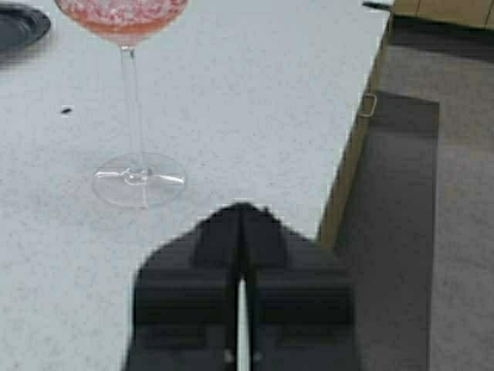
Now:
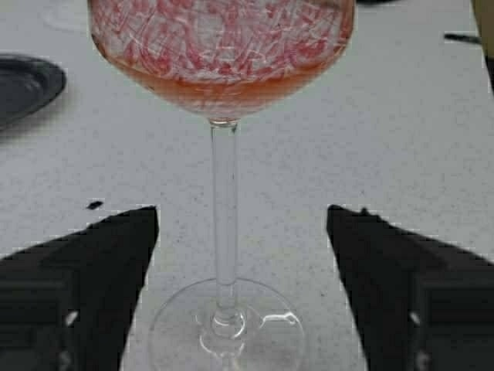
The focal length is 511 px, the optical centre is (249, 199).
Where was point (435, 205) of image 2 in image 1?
[294, 120]
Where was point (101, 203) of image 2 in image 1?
[71, 110]
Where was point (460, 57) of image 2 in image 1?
[365, 23]
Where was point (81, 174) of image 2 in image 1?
[58, 91]
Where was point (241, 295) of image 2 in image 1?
[152, 162]
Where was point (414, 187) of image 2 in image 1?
[286, 109]
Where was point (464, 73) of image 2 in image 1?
[361, 35]
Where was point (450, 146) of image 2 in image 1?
[323, 86]
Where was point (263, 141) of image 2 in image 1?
[192, 76]
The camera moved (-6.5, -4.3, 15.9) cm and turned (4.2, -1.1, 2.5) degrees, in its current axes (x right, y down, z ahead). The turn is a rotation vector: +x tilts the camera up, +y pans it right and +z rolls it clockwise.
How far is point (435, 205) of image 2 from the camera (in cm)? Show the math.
In image 1: (294, 120)
Lens distortion: small
With the camera's turn undone = (294, 120) rotated by (-4.2, 1.1, -2.5) degrees = (301, 156)
Shift in x = 301 − 435 = -134 px
Pixels from centre = 301 − 249 = 52 px
Depth = (focal length × move right − pixels from centre × move ahead) / shift = (511 × (-6.5) − 52 × 15.9) / (-134) = (-3321.5 − 826.8) / (-134) = -4148.3 / (-134) = 31.0 cm
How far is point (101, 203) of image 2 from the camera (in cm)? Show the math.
In image 1: (71, 110)
Lens distortion: small
With the camera's turn undone = (71, 110) rotated by (-4.2, 1.1, -2.5) degrees = (81, 156)
Shift in y = 156 − 203 = -47 px
Pixels from centre = 156 − 199 = -43 px
Depth = (focal length × move down − pixels from centre × move ahead) / shift = (511 × (-4.3) − (-43) × 15.9) / (-47) = (-2197.3 − (-683.7)) / (-47) = -1513.6 / (-47) = 32.2 cm
